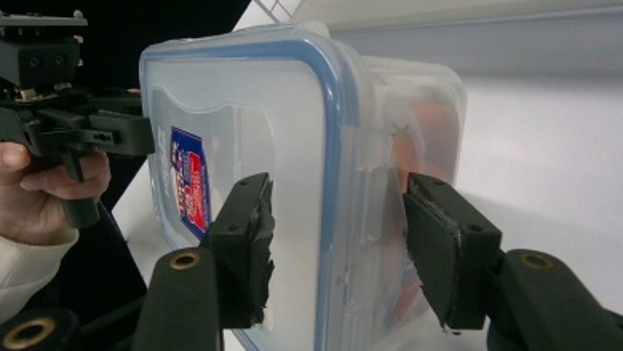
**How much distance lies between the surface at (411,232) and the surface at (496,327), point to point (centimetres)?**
3.1 centimetres.

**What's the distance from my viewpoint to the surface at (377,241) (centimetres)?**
9.1 centimetres.

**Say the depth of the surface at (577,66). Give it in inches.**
6.8 inches.

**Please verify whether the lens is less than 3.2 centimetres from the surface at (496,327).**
No.

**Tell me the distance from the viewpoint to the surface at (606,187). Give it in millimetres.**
143 millimetres.

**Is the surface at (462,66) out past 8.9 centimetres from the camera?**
Yes.

